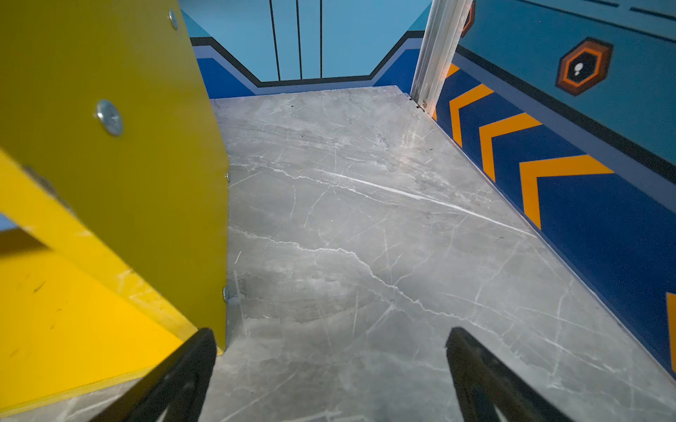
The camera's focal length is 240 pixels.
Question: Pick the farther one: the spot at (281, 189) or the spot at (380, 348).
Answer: the spot at (281, 189)

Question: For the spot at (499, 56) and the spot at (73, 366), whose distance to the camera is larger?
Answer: the spot at (499, 56)

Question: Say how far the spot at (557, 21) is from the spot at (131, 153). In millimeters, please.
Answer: about 384 mm

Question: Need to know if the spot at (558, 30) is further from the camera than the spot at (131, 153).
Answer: yes

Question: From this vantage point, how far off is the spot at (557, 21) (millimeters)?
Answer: about 246 mm

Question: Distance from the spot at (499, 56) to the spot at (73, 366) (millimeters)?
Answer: about 498 mm

